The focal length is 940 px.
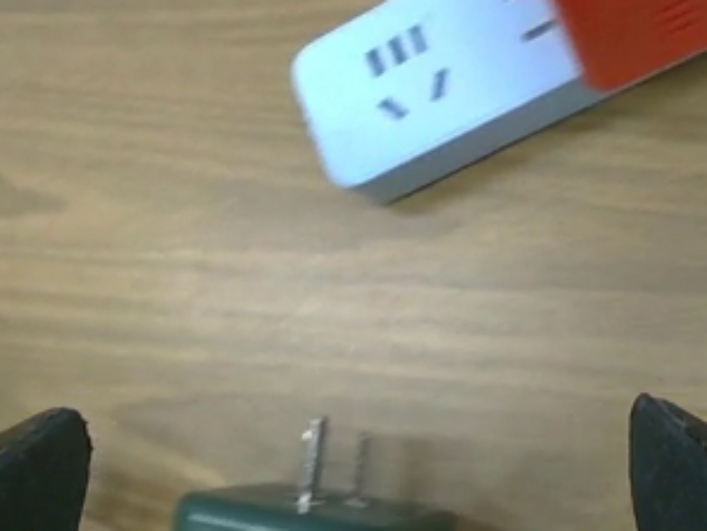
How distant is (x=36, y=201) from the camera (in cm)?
32.0

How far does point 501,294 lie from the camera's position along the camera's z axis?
0.256m

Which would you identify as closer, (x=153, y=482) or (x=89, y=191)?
(x=153, y=482)

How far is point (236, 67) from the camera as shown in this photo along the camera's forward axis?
0.982ft

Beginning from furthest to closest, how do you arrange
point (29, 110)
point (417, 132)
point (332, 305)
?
point (29, 110) > point (332, 305) > point (417, 132)

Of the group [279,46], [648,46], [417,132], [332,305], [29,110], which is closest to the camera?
[648,46]

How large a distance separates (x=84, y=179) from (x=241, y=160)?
58 millimetres

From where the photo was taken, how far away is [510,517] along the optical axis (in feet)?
0.803

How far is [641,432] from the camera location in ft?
0.459

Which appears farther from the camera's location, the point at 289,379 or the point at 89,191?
the point at 89,191

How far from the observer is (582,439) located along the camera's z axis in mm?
242

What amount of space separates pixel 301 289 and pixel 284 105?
0.188ft

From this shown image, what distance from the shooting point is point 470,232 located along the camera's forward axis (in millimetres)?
262

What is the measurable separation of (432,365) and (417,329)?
0.43 inches

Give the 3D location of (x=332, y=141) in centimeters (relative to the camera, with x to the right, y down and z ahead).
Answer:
(-0.5, -3.3, 25.2)

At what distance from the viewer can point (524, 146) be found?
261 mm

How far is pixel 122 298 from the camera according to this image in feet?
0.986

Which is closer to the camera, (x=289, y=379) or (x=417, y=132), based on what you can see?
(x=417, y=132)

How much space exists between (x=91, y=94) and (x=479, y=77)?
143mm

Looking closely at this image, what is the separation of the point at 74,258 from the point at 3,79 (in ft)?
0.241

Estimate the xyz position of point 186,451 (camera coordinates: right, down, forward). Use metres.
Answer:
(-0.050, 0.056, 0.283)

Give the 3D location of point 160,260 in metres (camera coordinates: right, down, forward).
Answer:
(-0.060, -0.001, 0.298)

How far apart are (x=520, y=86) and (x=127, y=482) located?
16.6 centimetres
